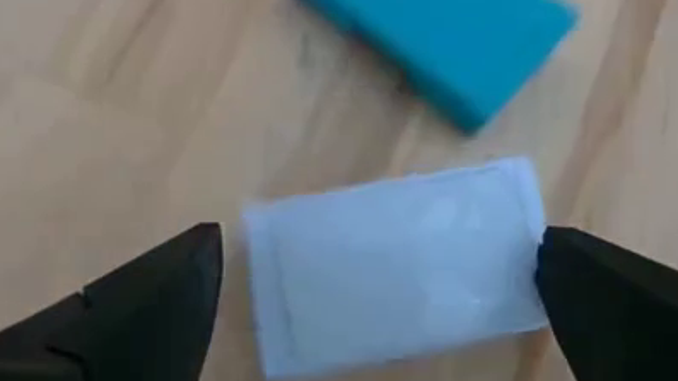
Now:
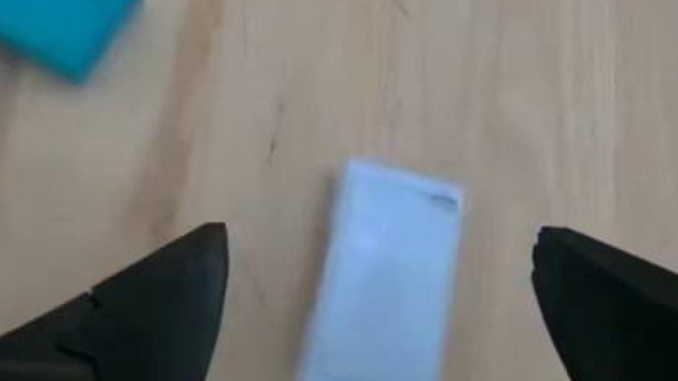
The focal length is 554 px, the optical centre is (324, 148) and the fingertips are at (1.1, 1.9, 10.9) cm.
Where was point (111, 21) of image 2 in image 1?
[530, 71]
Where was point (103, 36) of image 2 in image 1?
[515, 87]
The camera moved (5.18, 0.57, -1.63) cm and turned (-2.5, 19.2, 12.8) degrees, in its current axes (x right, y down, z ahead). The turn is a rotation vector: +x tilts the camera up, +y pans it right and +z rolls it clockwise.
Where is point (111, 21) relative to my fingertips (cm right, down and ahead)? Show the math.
Same point in image 1: (530, 71)
Lens distortion: small
Corrected for the turn = (530, 71) rotated by (2.5, -19.2, -12.8) degrees = (315, 30)
Disparity in x = 315 - 111 = 204 px
Pixels from centre = 315 - 324 = -9 px
Depth = (focal length * move right - pixels from centre * move ahead) / disparity = (554 * 5.18 - (-9) * (-1.63)) / 204 = (2869.72 - 14.67) / 204 = 2855.05 / 204 = 14.0 cm
Right of the camera = (x - centre x) * depth / focal length = (111 - 324) * 14.0 / 554 = -5.4 cm
Down from the camera = (y - centre y) * depth / focal length = (21 - 148) * 14.0 / 554 = -3.2 cm
From the fingertips = (right, down, depth) - fingertips = (-5.4, -3.2, 14.0) - (1.1, 1.9, 10.9) = (-6.5, -5.1, 3.1) cm
Between the fingers? no
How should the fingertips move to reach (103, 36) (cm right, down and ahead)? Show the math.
Same point in image 1: (515, 87)
Lens distortion: small
Corrected for the turn = (515, 87) rotated by (2.5, -19.2, -12.8) degrees = (305, 47)
Disparity in x = 305 - 103 = 202 px
Pixels from centre = 305 - 324 = -19 px
Depth = (focal length * move right - pixels from centre * move ahead) / disparity = (554 * 5.18 - (-19) * (-1.63)) / 202 = (2869.72 - 30.97) / 202 = 2838.75 / 202 = 14.1 cm
Right of the camera = (x - centre x) * depth / focal length = (103 - 324) * 14.1 / 554 = -5.6 cm
Down from the camera = (y - centre y) * depth / focal length = (36 - 148) * 14.1 / 554 = -2.9 cm
From the fingertips = (right, down, depth) - fingertips = (-5.6, -2.9, 14.1) - (1.1, 1.9, 10.9) = (-6.7, -4.8, 3.2) cm
Between the fingers? no
